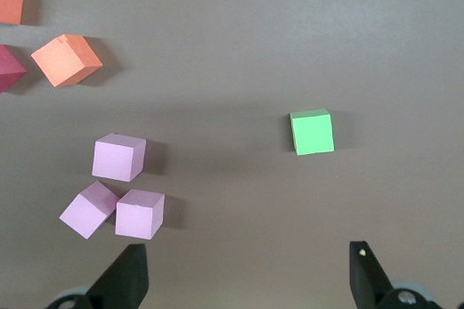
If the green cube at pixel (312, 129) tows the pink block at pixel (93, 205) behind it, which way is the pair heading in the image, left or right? Right
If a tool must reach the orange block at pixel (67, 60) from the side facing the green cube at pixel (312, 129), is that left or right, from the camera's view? Right
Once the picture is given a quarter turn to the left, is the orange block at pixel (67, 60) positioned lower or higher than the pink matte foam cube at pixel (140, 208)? Lower
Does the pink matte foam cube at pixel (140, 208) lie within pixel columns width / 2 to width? No
